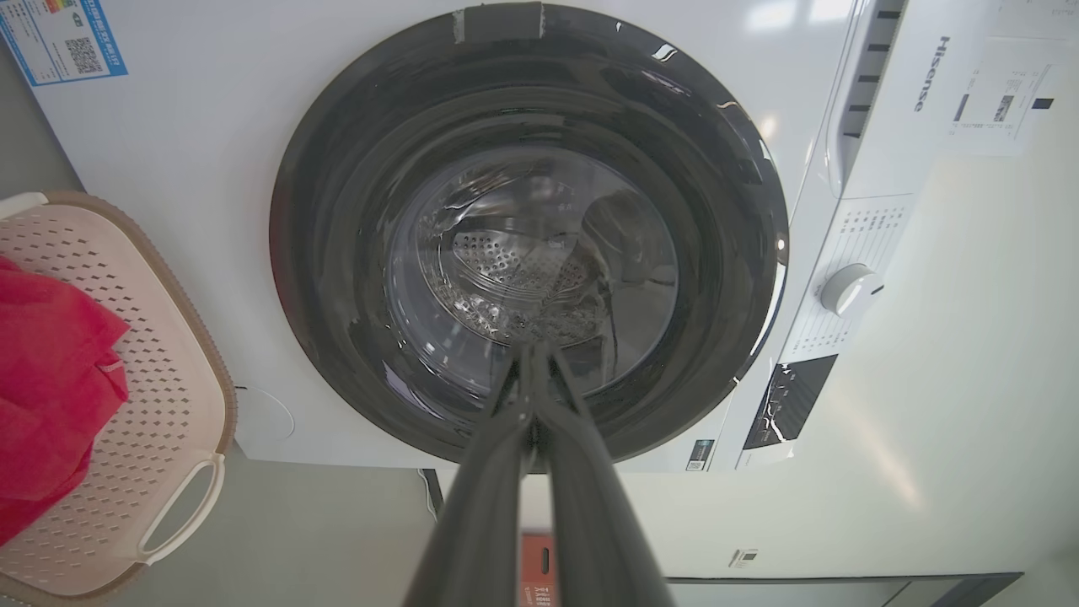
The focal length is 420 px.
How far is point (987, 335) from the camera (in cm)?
52.3
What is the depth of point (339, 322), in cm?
44.2
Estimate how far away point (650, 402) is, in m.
0.481
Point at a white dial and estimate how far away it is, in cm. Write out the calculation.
Position in the image: (850, 287)
Edges: (832, 312), (868, 267)
Apparent size = √((868 − 832)² + (312 − 267)²) = 58 px
Physical size ≈ 5.7 cm
Depth = focal length × physical size / apparent size = 420 × 5.7 / 58 = 41.3 cm
